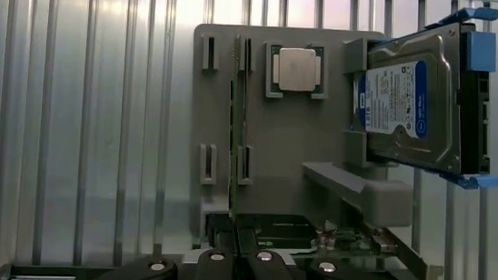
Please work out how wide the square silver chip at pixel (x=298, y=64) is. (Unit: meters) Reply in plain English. Approximately 0.039 m.
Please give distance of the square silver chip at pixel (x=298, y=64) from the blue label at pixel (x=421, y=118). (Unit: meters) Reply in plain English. I'd say 0.128 m.
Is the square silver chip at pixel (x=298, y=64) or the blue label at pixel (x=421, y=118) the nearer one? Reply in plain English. The blue label, it seems.
